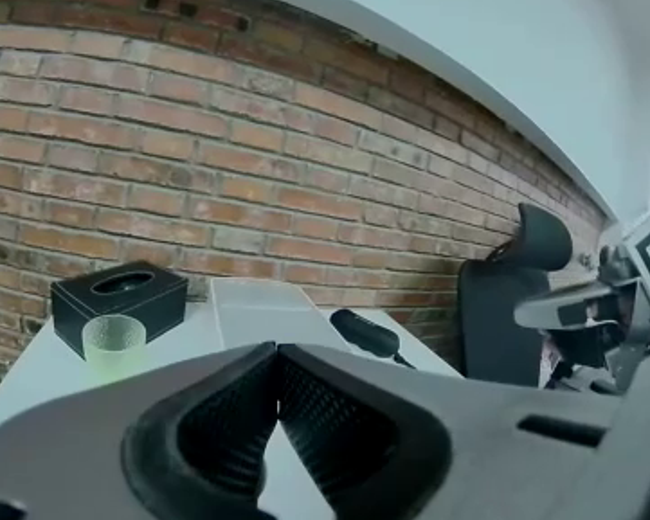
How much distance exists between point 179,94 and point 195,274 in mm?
381

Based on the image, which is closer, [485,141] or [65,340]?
[65,340]

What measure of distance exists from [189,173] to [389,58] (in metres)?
0.567

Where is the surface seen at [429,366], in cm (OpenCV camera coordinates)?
(22.8, 23.1, 58.2)

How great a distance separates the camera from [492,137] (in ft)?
2.739

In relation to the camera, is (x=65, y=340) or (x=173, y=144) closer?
(x=65, y=340)

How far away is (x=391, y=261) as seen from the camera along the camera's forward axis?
2.562 ft

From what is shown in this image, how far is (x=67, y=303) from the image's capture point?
0.901 ft

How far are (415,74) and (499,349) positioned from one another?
76.6 cm

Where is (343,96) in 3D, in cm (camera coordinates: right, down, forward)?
(5.4, -37.2, 55.6)

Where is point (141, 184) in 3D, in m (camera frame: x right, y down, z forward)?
(-0.356, -0.140, 0.434)

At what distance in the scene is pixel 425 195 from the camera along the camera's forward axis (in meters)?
0.761

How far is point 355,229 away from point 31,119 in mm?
772

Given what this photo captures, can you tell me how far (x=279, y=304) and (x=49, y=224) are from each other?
1.641 ft

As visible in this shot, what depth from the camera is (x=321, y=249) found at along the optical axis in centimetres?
66.3

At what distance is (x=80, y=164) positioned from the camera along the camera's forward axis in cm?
36.3

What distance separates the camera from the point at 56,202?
14.28 inches

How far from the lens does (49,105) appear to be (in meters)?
0.292

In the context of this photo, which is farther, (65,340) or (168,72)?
(168,72)

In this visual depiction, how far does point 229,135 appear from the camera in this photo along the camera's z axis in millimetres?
479

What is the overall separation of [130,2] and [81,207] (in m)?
0.435
